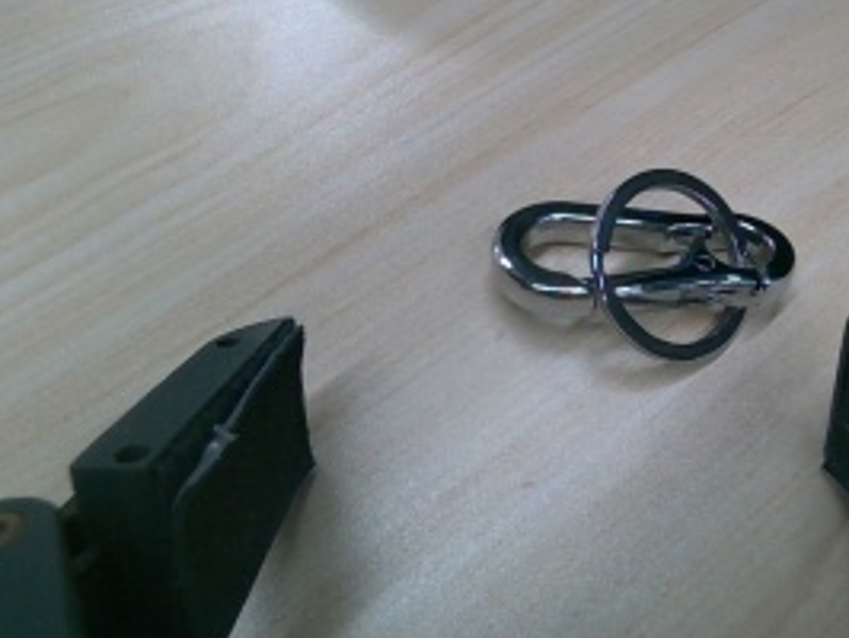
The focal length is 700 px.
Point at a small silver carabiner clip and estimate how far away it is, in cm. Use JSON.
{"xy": [732, 250], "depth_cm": 11.2}
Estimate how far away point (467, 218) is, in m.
0.125
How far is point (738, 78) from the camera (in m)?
0.143
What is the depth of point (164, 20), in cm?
15.1
